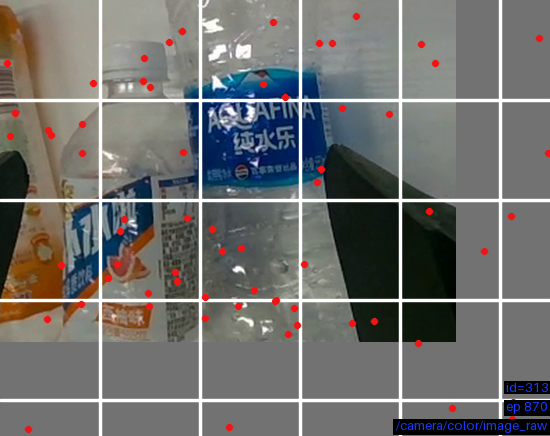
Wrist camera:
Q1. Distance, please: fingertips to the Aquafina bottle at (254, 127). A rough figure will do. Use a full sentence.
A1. The distance from the fingertips to the Aquafina bottle at (254, 127) is 2 inches.

